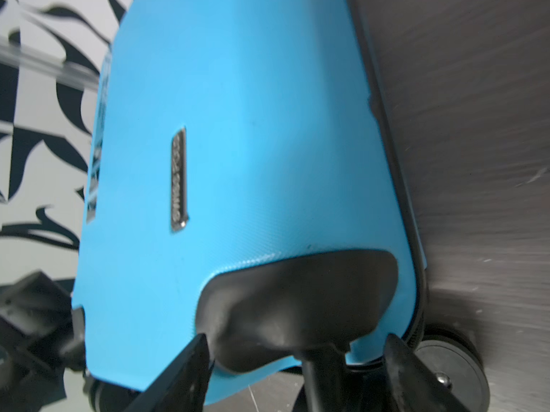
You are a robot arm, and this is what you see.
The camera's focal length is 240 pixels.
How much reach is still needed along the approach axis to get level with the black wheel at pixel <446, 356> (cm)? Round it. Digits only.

6

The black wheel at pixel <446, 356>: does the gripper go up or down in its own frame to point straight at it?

down

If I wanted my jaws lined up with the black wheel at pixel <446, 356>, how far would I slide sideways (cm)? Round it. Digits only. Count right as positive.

+12

